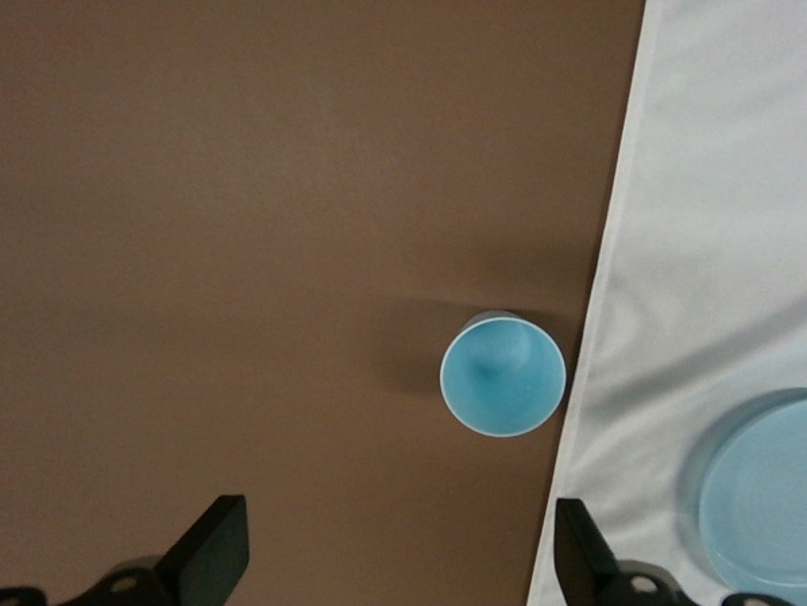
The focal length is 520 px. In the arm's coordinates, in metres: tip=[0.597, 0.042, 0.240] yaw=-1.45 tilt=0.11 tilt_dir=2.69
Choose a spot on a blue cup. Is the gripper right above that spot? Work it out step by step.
Blue cup: at (502, 365)
Spot straight below the gripper: (438, 353)
Offset right in the picture ~ 0.050 m
Offset up in the picture ~ -0.009 m
Picture right, in the arm's axes = (cos(yaw), sin(yaw)) = (cos(-1.45), sin(-1.45)) = (0.121, -0.993)
Picture up, in the arm's axes = (-sin(yaw), cos(yaw)) = (0.993, 0.121)
Move = offset right * picture right + offset up * picture up = 0.050 * (0.121, -0.993) + (-0.009) * (0.993, 0.121) = (-0.003, -0.051) m
Goal = tip + move = (0.597, 0.042) + (-0.003, -0.051) = (0.594, -0.009) m
Length of the move = sqrt((-0.003)**2 + (-0.051)**2) = 0.051 m
Lined up (within 0.02 m)? 0.051 >= 0.02, so no
